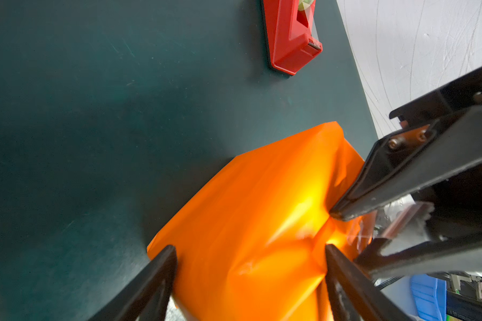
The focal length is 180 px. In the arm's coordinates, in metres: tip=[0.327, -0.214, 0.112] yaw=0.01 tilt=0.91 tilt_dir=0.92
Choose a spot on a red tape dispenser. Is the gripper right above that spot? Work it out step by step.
Red tape dispenser: pixel (292, 36)
Going straight down, the gripper lands at: (249, 258)
Offset right in the picture ≈ 0.122 m
Offset up in the picture ≈ 0.240 m
Picture right, in the arm's axes = (cos(yaw), sin(yaw)) = (cos(0.01), sin(0.01)) = (1.000, 0.010)
Picture up, in the arm's axes = (-sin(yaw), cos(yaw)) = (-0.010, 1.000)
Move = offset right · picture right + offset up · picture up = 0.122 · (1.000, 0.010) + 0.240 · (-0.010, 1.000) = (0.120, 0.241) m
Target = tip + move = (0.327, -0.214) + (0.120, 0.241) = (0.447, 0.027) m
Length of the move = √(0.120² + 0.241²) = 0.269 m
Lined up (within 0.02 m)? 0.269 ≥ 0.02, so no
